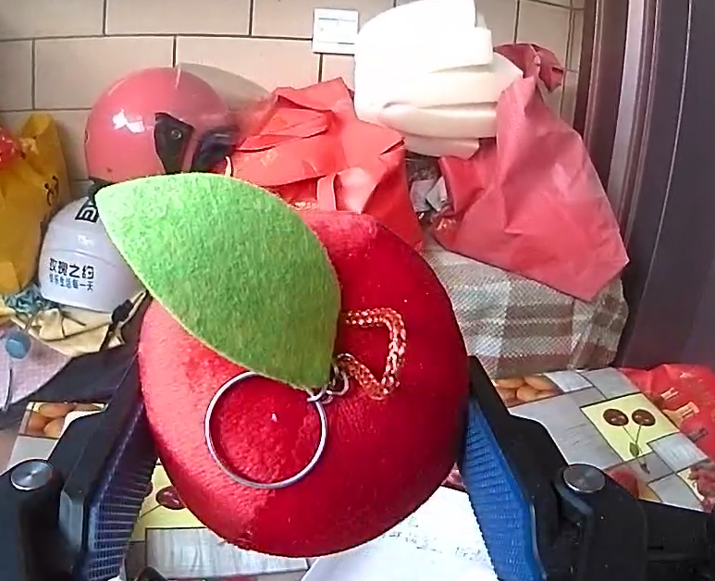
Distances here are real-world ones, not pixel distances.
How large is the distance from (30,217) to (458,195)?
694 millimetres

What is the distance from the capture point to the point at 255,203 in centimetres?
9.7

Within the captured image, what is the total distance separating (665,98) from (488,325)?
1.617 feet

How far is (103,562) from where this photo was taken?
0.235 feet

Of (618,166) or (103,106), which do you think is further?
(618,166)

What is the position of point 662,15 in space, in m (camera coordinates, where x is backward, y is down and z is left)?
(-0.799, -0.452, -0.541)

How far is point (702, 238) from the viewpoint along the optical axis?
91.2 cm

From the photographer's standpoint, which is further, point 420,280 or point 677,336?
point 677,336

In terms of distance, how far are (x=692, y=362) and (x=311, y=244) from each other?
1.142 metres

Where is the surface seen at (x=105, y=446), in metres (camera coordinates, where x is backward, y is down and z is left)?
(-0.083, 0.026, 0.040)

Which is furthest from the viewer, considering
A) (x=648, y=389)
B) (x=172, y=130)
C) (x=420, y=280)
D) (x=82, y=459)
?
(x=648, y=389)

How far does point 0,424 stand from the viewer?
28.84 inches

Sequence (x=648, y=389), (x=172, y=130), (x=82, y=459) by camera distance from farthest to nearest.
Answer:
(x=648, y=389)
(x=172, y=130)
(x=82, y=459)

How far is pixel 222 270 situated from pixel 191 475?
0.037 meters

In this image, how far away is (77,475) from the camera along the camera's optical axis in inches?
2.98

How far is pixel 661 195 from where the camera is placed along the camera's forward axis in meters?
0.874

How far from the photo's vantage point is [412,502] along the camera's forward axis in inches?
4.06

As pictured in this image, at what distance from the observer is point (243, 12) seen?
0.929m

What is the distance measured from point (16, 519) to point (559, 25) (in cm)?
127.2

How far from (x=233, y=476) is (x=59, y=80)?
1.038 m

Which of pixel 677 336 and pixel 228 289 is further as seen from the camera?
pixel 677 336

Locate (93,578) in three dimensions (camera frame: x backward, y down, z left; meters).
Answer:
(-0.067, 0.042, 0.036)

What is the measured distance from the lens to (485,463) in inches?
3.80
